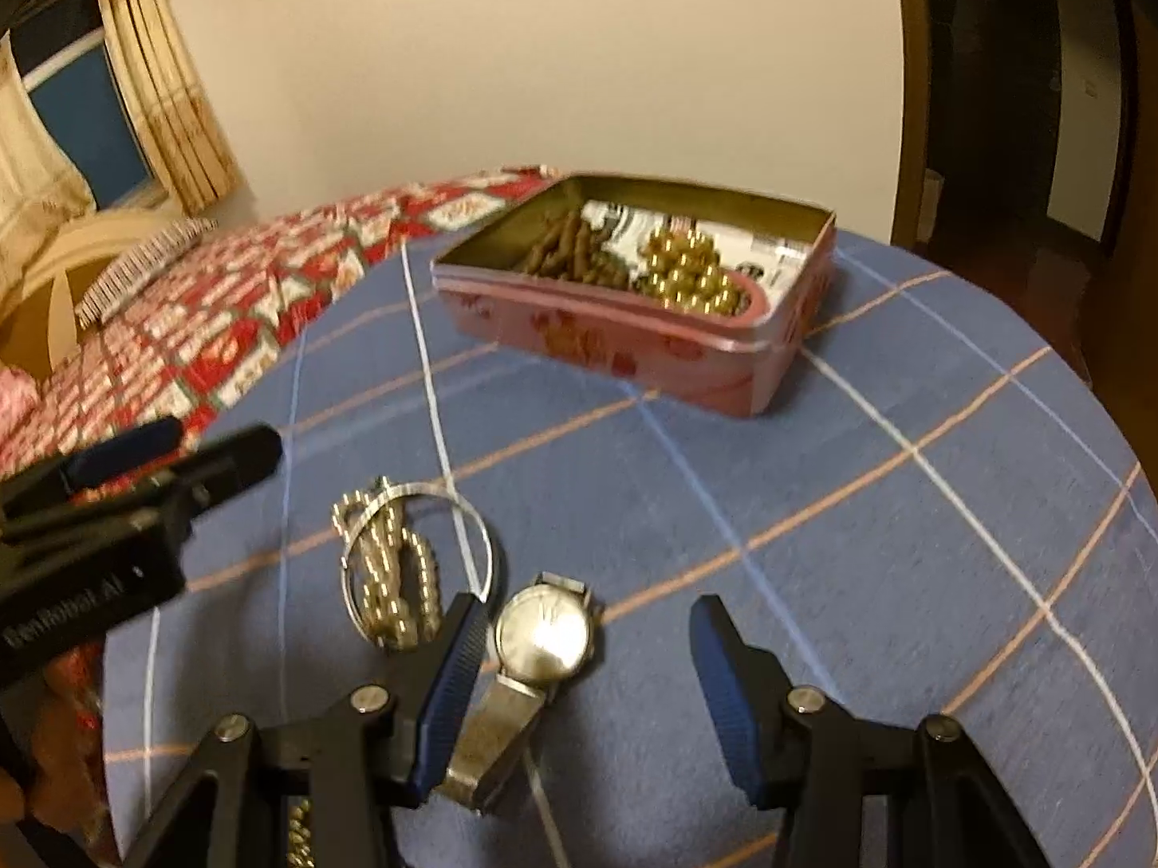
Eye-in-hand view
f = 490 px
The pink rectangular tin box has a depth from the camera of 27.2cm.
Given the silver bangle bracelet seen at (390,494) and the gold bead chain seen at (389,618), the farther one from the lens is the silver bangle bracelet.
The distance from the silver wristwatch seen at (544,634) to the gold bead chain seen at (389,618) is 5.5cm.
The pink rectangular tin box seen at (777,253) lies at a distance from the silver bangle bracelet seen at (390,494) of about 26.8cm.
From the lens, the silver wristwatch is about 14.8cm away.
